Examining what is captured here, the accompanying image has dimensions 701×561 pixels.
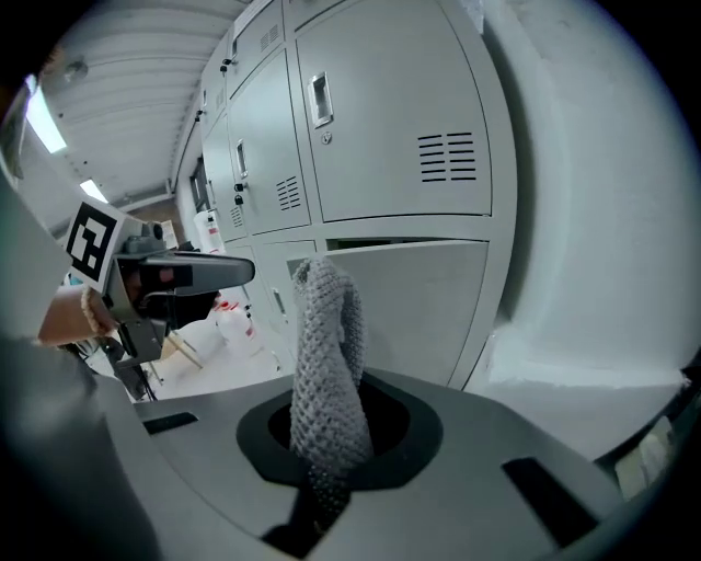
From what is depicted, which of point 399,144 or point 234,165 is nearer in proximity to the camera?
point 399,144

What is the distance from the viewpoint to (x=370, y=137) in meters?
0.19

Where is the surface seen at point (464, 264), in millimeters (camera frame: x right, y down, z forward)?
(158, -25, 201)

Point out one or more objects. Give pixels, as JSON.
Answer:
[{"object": "cloth", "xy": [328, 361]}]

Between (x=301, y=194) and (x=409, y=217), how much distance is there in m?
0.21

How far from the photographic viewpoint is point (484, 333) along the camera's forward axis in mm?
227

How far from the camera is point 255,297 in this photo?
0.63m

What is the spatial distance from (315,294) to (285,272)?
15.81 inches

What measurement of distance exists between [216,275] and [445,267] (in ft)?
0.84

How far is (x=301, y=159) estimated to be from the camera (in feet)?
0.86

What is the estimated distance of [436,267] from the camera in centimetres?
20.7

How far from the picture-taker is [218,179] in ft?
1.45

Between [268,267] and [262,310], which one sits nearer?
[268,267]

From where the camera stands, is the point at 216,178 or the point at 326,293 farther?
the point at 216,178

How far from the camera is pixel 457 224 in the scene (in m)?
0.19

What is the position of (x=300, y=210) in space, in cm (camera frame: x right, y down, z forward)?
(-10.3, -14.8, 31.7)

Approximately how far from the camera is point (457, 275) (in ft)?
0.69

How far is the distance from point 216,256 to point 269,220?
0.31 m
